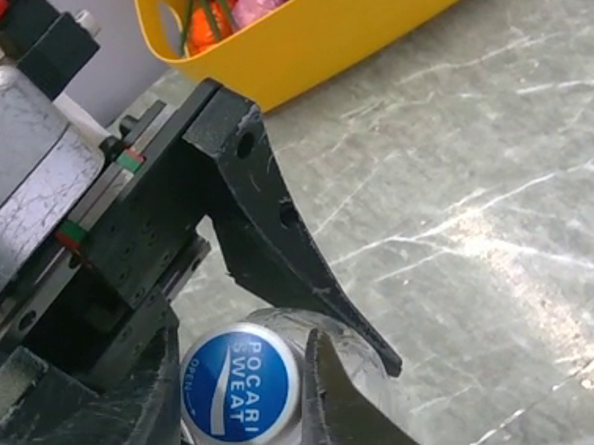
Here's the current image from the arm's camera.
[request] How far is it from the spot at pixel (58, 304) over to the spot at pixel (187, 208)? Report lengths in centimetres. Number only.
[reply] 4.8
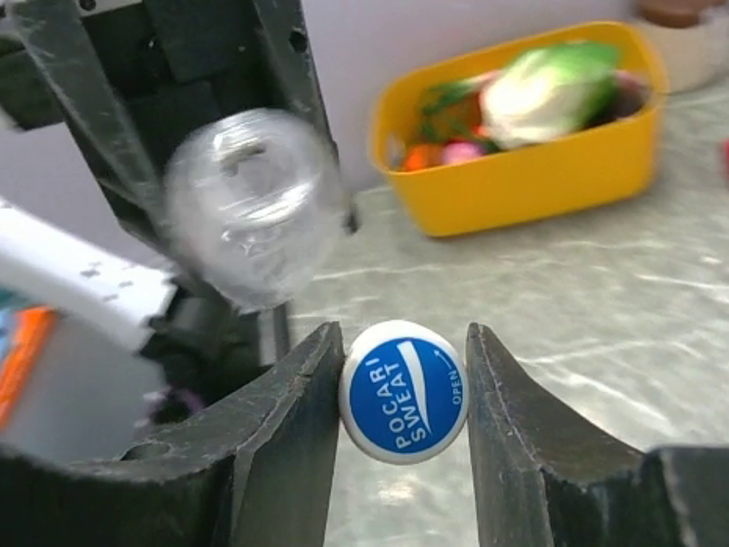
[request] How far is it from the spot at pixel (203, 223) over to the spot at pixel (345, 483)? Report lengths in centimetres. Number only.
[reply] 40.8
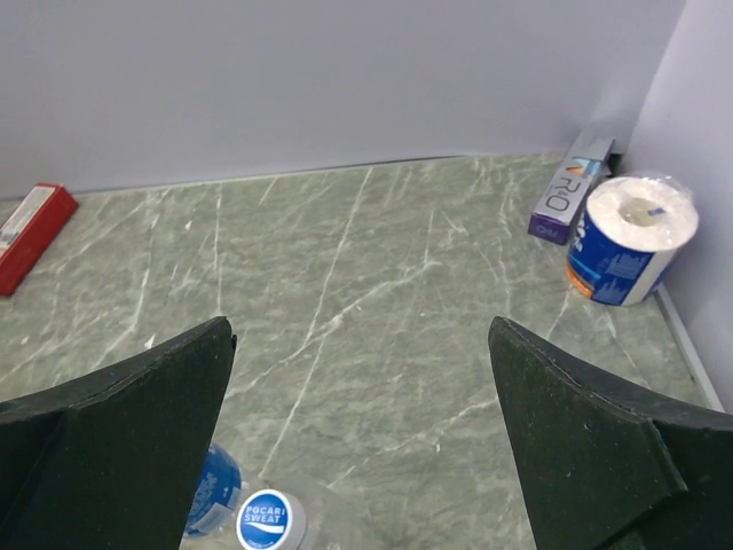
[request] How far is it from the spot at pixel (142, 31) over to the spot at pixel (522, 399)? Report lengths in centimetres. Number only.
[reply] 63.8
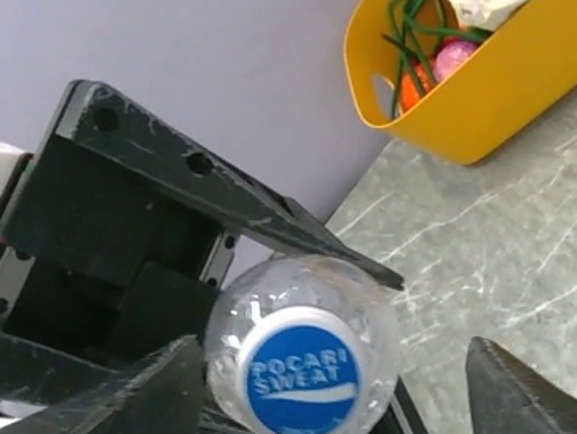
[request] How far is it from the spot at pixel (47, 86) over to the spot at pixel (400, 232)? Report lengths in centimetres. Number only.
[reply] 39.3
